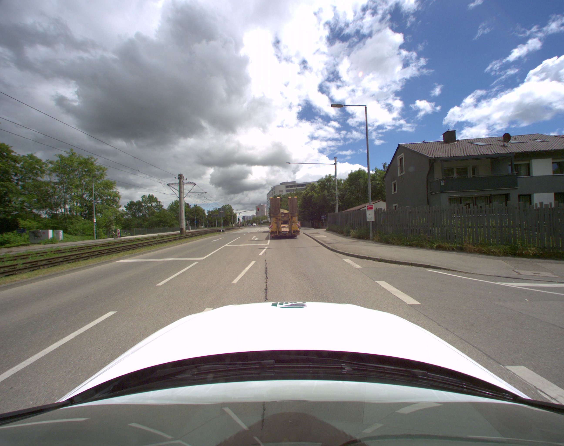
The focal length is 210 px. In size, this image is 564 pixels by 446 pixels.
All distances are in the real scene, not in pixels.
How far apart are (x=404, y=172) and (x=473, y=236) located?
47.9 ft

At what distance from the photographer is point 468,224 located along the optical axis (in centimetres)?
884

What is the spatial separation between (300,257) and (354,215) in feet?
27.5

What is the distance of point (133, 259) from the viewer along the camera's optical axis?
9.25 metres

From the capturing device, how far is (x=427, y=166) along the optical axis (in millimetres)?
17740

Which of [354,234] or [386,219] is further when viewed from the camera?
[354,234]

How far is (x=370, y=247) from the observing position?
33.3 ft

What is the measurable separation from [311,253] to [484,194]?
1559 cm

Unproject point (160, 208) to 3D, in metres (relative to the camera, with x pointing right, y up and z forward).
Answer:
(-37.06, 3.71, 62.33)

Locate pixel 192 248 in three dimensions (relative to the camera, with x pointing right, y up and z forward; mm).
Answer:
(-5885, -1644, 13257)

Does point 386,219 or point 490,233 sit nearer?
point 490,233

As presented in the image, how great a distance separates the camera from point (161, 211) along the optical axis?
56707mm

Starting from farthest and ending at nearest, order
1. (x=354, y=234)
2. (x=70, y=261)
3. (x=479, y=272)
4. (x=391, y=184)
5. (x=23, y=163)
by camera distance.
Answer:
(x=23, y=163)
(x=391, y=184)
(x=354, y=234)
(x=70, y=261)
(x=479, y=272)

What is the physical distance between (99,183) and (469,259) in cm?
4358

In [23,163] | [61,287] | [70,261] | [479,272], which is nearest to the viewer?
[61,287]

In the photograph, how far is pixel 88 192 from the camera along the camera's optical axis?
32.2 meters

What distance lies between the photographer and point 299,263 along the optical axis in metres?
7.51

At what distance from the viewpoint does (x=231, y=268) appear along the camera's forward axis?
699 cm

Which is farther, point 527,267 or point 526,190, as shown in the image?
point 526,190

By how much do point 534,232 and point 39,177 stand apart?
52171mm

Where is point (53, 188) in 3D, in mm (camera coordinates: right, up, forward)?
(-33346, 4682, 30274)

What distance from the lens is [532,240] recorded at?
25.3 ft

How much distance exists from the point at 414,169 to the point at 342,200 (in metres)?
17.1
